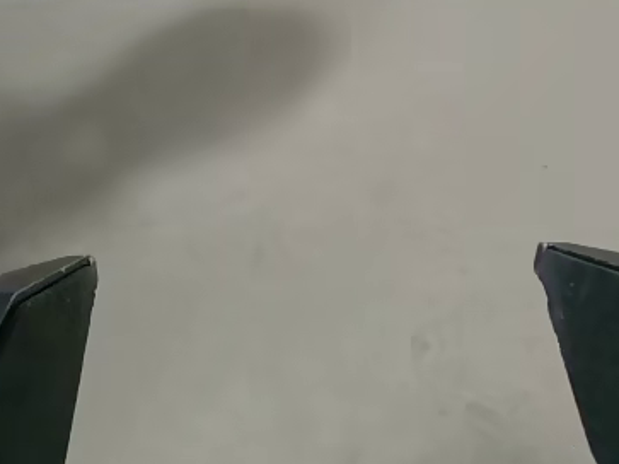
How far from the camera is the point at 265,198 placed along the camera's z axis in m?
0.232

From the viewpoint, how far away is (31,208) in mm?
248

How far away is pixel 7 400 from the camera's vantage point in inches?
2.69

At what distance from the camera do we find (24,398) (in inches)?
2.86

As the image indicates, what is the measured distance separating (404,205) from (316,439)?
0.081m

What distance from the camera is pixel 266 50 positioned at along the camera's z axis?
0.947 ft

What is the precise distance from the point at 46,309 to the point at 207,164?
0.172m

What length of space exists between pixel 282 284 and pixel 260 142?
67 mm

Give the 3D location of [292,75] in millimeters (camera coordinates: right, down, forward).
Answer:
(-7, -64, 274)

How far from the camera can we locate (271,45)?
0.950ft

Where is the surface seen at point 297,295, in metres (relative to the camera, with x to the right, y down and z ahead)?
(-0.004, 0.019, 0.204)

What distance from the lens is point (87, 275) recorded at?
0.322 ft

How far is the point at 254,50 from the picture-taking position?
11.42 inches

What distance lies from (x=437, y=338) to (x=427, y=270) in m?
0.023

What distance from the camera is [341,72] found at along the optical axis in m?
0.270

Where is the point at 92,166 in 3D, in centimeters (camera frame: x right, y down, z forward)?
(-8.6, -2.6, 25.9)

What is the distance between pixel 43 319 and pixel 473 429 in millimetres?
121

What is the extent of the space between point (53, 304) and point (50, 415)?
1.4 cm
